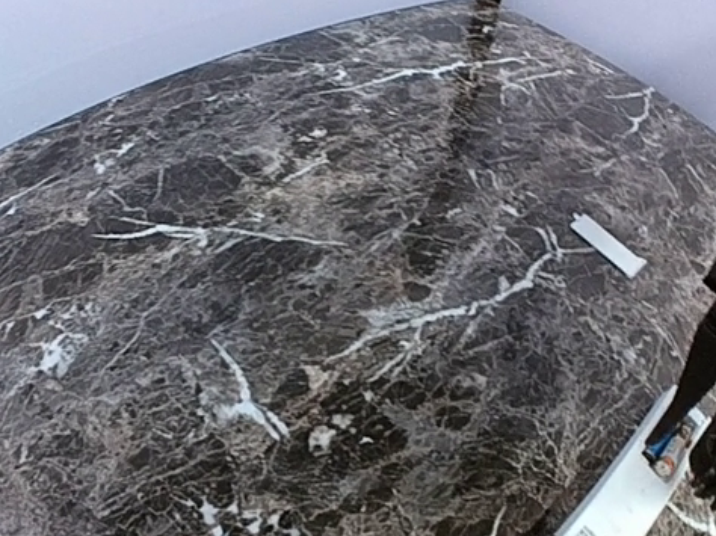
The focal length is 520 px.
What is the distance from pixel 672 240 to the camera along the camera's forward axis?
1.244ft

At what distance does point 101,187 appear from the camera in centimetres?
35.2

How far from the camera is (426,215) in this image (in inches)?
14.20

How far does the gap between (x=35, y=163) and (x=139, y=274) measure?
0.564ft

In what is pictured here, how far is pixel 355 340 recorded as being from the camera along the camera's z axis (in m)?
0.29

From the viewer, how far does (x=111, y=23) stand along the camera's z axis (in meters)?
0.41

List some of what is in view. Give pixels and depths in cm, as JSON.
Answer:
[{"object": "cover", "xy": [607, 245], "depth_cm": 36.4}]

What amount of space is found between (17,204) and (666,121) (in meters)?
0.66

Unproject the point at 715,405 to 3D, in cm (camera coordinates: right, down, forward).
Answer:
(23.8, 8.6, 27.9)

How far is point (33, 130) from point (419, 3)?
1.772 feet

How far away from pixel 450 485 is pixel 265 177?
24.7 centimetres

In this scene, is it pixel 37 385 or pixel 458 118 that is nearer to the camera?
pixel 37 385

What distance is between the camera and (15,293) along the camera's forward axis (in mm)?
283

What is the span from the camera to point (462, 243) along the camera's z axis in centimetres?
34.6

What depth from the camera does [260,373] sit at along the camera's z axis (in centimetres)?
26.8

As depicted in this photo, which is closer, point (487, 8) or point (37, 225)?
point (37, 225)

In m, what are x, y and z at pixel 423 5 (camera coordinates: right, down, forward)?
(0.093, -0.359, 0.646)

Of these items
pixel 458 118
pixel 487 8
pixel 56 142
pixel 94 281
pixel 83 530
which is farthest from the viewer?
pixel 487 8
